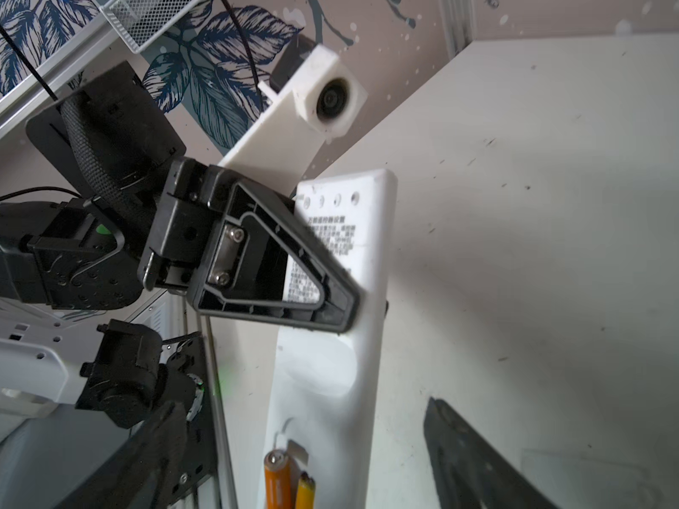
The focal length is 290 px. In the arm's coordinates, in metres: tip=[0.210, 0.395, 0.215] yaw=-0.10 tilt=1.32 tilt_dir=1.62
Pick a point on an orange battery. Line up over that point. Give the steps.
Orange battery: at (277, 460)
Spot straight below the gripper: (328, 430)
Offset right in the image ≈ -0.027 m
Offset up in the image ≈ -0.005 m
Image right, in the arm's axes = (cos(yaw), sin(yaw)) = (cos(-0.10), sin(-0.10)) = (0.995, -0.100)
Image up, in the arm's axes = (-sin(yaw), cos(yaw)) = (0.100, 0.995)
Move = offset right · image right + offset up · image up = -0.027 · (0.995, -0.100) + (-0.005) · (0.100, 0.995) = (-0.027, -0.002) m
Goal = tip + move = (0.210, 0.395) + (-0.027, -0.002) = (0.183, 0.393) m
Distance to move = √((-0.027)² + (-0.002)²) = 0.027 m
Lined up before moving (within 0.02 m)? 0.027 ≥ 0.02, so no
